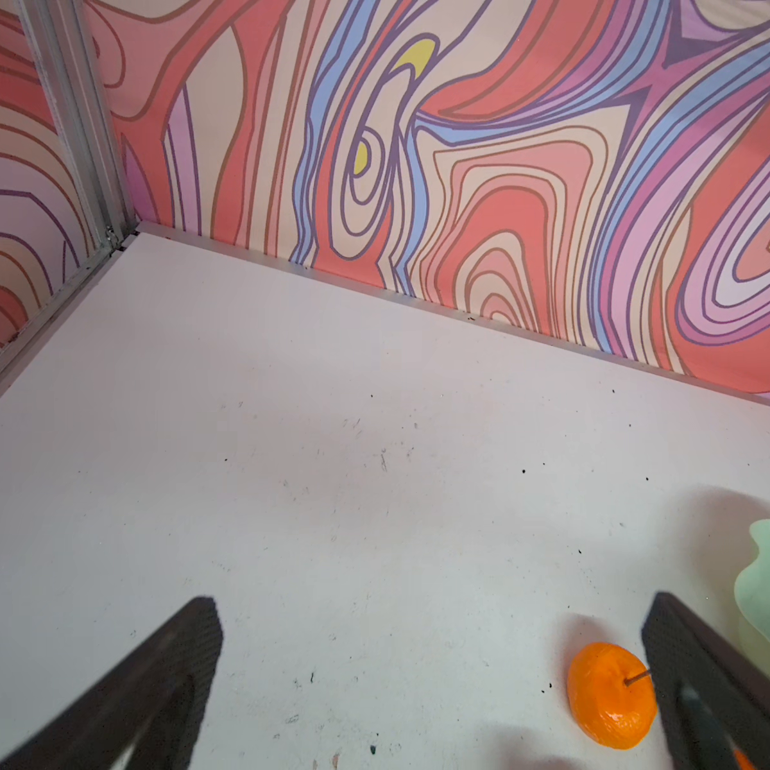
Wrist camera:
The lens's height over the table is 0.35 m.
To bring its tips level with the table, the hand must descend 0.25 m.
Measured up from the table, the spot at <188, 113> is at 0.12 m.
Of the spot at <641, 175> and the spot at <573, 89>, the spot at <641, 175> is lower.
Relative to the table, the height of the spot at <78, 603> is 0.00 m.
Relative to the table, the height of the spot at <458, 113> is 0.19 m.
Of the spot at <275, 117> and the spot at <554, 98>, the spot at <554, 98> is higher.
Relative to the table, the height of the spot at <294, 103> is 0.16 m.
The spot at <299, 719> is 0.00 m above the table.
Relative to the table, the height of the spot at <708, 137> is 0.25 m.
